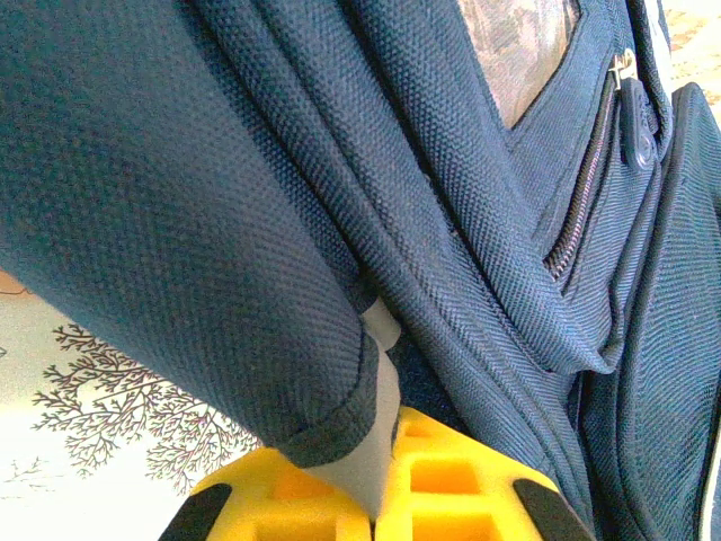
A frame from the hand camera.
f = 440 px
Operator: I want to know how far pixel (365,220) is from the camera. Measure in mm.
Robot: It's about 80 mm away.
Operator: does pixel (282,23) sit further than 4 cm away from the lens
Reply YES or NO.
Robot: YES
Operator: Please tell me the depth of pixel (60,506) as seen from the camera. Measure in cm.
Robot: It's about 12.2 cm away.
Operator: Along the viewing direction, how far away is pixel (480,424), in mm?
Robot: 108 mm from the camera.
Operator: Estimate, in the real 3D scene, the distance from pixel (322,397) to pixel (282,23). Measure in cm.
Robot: Best guess: 5.7 cm.
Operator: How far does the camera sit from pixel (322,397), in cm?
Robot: The depth is 6.0 cm.
